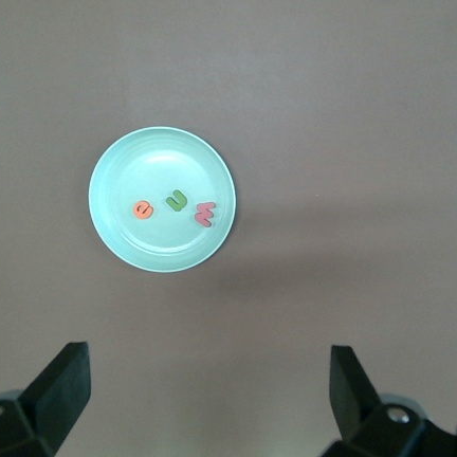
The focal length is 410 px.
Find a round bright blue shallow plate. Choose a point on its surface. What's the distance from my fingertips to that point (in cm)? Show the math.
Where the fingertips would meet: at (213, 353), depth ≈ 16.4 cm
Round bright blue shallow plate: at (161, 198), depth ≈ 57.2 cm
Forward = object depth − fingertip depth = 57.2 − 16.4 = 40.8 cm
Right of the fingertips ≈ -10.0 cm
Down from the fingertips ≈ -6.9 cm
Straight-line distance = √(forward² + right² + down²) = √(40.8² + (-10.0)² + (-6.9)²) = 42.6 cm
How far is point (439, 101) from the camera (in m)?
0.55
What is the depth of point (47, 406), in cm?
11.6
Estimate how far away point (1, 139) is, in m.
0.57
